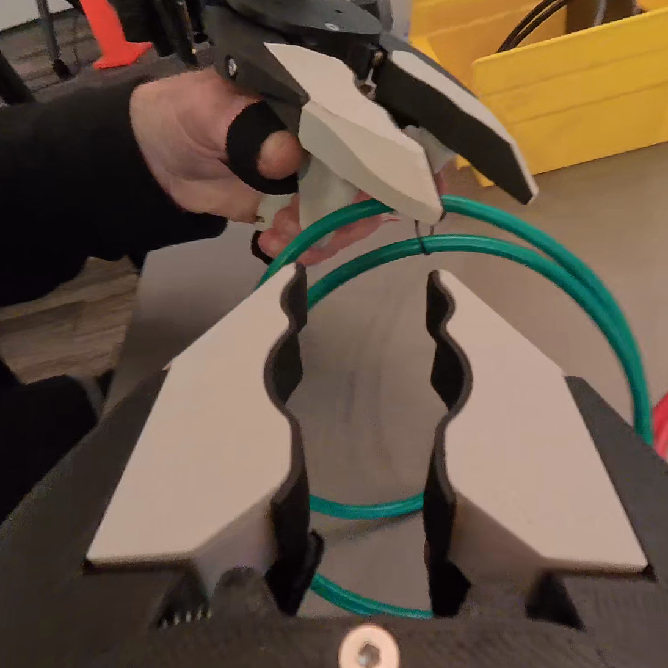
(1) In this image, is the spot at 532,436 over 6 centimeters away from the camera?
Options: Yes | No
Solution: Yes
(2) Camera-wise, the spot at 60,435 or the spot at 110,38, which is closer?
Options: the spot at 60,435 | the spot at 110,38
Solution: the spot at 60,435
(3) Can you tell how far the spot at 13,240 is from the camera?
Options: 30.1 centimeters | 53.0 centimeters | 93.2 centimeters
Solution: 30.1 centimeters
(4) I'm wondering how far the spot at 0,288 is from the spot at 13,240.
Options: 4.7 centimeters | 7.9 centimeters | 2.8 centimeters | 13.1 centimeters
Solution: 4.7 centimeters
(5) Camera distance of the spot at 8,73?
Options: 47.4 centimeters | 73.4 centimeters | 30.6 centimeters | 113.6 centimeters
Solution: 47.4 centimeters
